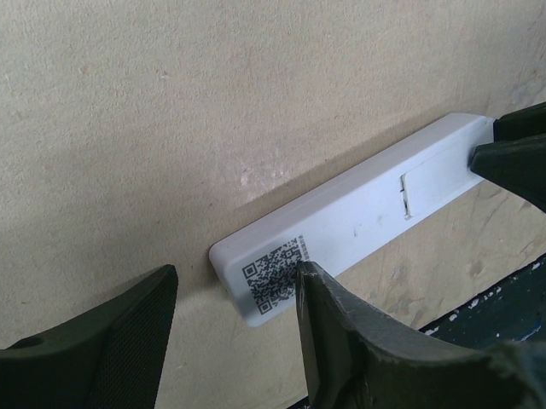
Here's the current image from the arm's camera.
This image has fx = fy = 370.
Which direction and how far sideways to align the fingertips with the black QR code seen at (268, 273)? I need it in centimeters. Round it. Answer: 1 cm right
